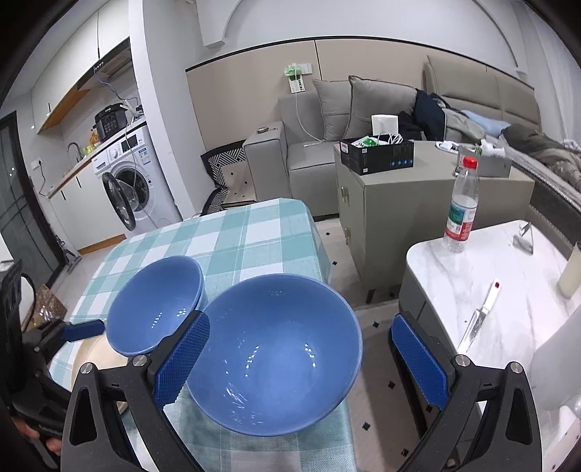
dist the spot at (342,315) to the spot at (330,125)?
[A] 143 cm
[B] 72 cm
[A]
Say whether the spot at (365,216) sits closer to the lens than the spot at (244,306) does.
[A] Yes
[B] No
[B]
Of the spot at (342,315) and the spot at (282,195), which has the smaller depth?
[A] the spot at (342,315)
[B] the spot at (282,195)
[A]
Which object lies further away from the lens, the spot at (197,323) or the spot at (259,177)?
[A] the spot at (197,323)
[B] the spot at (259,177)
[B]
